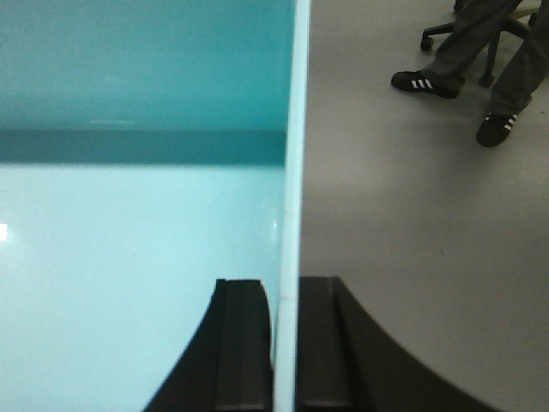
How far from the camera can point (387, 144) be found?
159.8cm

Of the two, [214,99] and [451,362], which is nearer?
[214,99]

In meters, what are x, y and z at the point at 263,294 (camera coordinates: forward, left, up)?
(0.102, 0.002, -0.025)

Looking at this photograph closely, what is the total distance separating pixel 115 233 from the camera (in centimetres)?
21.6

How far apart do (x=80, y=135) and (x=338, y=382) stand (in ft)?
0.739

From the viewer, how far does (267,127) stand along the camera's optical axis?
263 millimetres

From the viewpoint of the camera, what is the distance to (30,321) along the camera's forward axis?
218 mm

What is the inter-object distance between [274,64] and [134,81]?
0.086 m

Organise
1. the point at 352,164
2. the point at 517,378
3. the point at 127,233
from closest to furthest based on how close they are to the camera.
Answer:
the point at 127,233, the point at 517,378, the point at 352,164

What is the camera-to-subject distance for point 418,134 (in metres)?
1.619

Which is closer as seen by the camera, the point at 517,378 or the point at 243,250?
the point at 243,250

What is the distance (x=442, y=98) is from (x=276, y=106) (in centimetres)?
165.7

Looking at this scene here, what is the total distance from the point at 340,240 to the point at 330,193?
188 millimetres

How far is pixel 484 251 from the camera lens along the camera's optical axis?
1336 mm

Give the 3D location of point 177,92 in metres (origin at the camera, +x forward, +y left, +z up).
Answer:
(0.260, 0.059, 0.060)

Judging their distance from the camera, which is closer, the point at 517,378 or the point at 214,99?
the point at 214,99

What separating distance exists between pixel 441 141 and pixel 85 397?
1582mm

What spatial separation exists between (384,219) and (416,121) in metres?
0.478

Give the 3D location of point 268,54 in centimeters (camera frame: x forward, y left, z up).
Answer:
(23.3, 0.3, 7.5)

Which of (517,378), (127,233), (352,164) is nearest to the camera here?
(127,233)

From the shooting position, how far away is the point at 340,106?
1730mm

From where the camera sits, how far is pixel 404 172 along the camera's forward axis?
1519 millimetres

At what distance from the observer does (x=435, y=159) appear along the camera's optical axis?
154.8 centimetres
